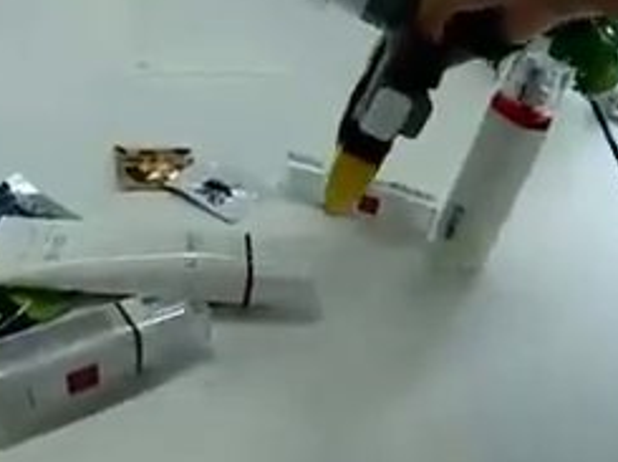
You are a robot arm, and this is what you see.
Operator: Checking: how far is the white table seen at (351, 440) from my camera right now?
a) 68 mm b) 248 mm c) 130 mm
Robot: b
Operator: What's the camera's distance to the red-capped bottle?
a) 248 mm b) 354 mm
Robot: b
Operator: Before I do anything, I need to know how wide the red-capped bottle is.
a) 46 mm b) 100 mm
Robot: a
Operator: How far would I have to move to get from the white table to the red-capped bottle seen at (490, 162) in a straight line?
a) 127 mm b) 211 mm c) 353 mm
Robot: b
